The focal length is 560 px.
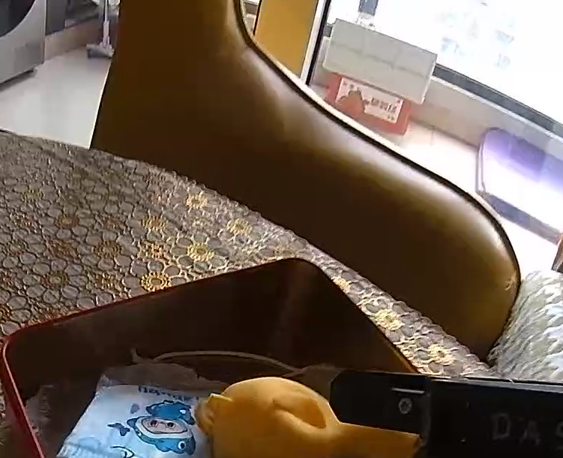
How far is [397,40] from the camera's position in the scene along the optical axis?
194.9 cm

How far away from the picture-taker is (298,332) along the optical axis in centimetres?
31.4

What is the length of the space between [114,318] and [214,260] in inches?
5.59

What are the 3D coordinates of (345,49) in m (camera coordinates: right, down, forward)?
(0.249, -0.664, 1.992)

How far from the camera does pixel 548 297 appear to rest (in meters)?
0.588

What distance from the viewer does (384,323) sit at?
37.1cm

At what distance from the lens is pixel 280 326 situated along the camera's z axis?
1.027 feet

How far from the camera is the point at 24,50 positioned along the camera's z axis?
1738 mm

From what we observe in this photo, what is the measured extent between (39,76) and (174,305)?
186.1 cm

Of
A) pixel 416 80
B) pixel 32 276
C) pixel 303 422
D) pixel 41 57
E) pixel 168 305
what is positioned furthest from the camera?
pixel 416 80

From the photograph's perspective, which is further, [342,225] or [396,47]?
[396,47]

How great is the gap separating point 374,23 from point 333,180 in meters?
1.628

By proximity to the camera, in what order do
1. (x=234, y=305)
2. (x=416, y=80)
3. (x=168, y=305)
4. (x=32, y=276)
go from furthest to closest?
(x=416, y=80), (x=32, y=276), (x=234, y=305), (x=168, y=305)

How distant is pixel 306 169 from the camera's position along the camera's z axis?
66.1 centimetres

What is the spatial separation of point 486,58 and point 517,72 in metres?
0.142

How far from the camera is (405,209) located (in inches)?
25.63

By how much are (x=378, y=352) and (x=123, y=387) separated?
12.6 cm

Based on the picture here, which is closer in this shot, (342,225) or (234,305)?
(234,305)

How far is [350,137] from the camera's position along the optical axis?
2.269 ft

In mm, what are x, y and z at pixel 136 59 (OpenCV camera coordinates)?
(-178, -225, 690)

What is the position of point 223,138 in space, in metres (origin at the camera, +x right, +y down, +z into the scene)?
(-0.068, -0.111, 0.680)

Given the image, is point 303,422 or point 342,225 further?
point 342,225

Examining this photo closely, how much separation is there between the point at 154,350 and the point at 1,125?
1478mm
